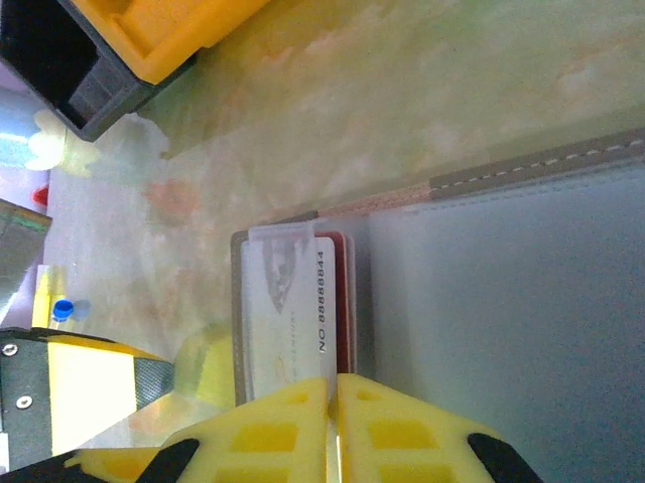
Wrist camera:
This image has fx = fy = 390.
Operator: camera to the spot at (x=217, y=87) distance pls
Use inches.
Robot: 7.8
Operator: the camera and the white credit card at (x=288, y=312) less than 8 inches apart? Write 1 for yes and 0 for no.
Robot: 1
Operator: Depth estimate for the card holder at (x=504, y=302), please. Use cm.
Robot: 8.7
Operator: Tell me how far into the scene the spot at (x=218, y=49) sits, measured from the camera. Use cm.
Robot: 20.0
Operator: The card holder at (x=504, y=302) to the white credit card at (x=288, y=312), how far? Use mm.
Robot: 59
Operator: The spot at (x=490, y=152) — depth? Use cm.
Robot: 9.5
